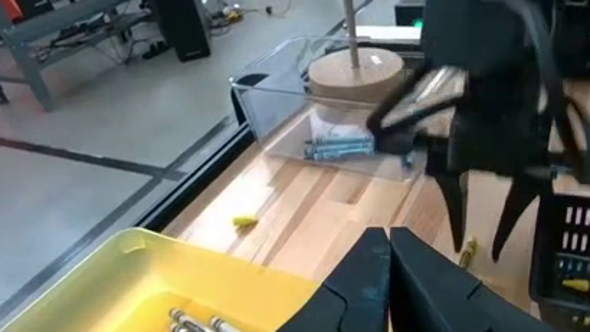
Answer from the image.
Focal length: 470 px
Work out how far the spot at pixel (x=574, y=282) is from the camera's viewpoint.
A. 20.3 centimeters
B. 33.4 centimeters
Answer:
B. 33.4 centimeters
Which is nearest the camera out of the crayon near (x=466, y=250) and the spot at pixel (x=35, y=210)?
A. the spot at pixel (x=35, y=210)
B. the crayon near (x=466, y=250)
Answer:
B. the crayon near (x=466, y=250)
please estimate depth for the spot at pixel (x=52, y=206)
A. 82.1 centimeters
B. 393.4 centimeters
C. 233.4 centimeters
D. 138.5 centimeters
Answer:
C. 233.4 centimeters
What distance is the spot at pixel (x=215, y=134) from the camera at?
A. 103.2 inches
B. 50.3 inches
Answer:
A. 103.2 inches
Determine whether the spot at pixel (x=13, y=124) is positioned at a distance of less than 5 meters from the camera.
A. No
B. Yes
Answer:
B. Yes
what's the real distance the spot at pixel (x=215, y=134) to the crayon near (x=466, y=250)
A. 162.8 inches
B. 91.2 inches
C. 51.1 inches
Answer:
B. 91.2 inches
